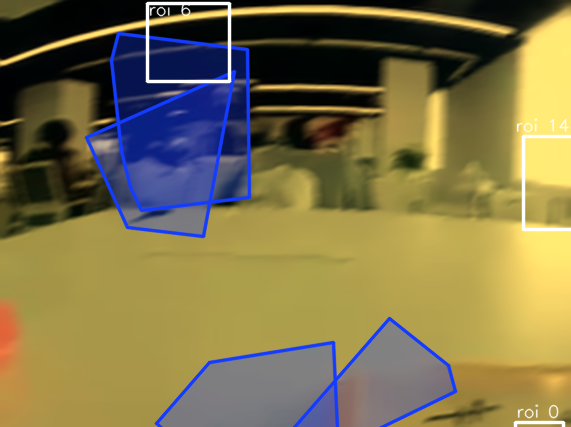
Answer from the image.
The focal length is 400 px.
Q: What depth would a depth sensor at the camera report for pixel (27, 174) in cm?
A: Approximately 259.3 centimetres
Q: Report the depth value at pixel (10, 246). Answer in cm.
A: Approximately 68.9 centimetres
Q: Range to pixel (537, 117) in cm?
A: Approximately 345.9 centimetres
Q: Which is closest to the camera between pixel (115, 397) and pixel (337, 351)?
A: Pixel (115, 397)
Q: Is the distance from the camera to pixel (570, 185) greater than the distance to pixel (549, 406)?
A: Yep
